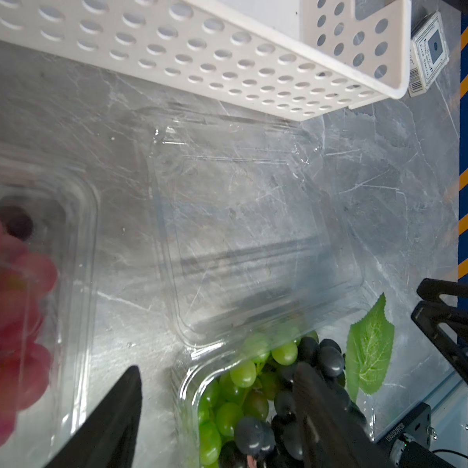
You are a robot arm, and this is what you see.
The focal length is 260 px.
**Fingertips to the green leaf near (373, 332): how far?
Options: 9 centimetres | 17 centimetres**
17 centimetres

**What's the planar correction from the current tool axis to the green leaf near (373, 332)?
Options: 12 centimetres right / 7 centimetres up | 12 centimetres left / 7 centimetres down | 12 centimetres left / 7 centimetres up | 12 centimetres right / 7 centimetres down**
12 centimetres right / 7 centimetres down

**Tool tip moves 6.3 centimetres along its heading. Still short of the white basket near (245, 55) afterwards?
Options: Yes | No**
Yes

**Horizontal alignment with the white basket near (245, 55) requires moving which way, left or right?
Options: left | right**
right

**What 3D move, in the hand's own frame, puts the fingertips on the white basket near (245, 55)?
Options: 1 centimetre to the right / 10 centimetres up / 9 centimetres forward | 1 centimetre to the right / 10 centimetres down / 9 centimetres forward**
1 centimetre to the right / 10 centimetres up / 9 centimetres forward

